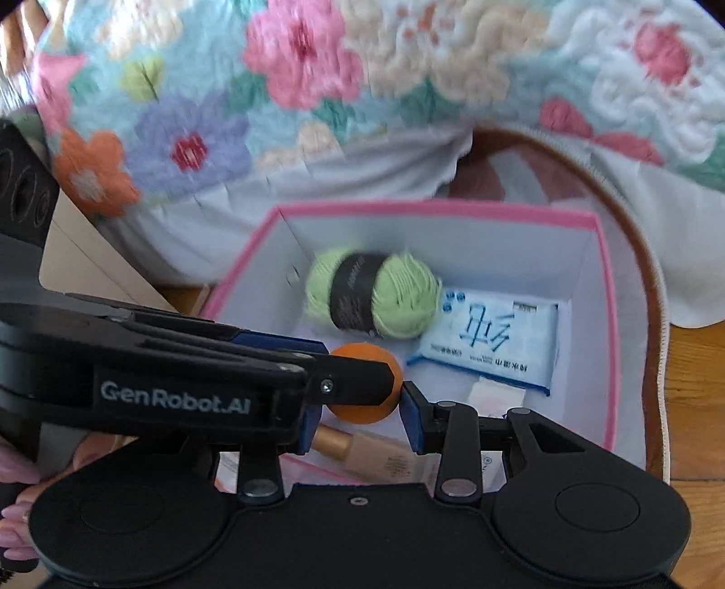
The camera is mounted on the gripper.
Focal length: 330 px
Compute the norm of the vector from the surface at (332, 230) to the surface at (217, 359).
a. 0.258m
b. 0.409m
a.

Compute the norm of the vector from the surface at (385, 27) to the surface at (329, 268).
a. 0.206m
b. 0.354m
a.

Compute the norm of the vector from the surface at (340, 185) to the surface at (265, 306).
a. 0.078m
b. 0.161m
b.

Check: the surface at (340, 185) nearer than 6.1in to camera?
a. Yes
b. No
b.

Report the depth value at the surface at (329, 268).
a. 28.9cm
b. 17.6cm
a.

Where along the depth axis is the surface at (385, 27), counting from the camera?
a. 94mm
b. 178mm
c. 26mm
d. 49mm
b.

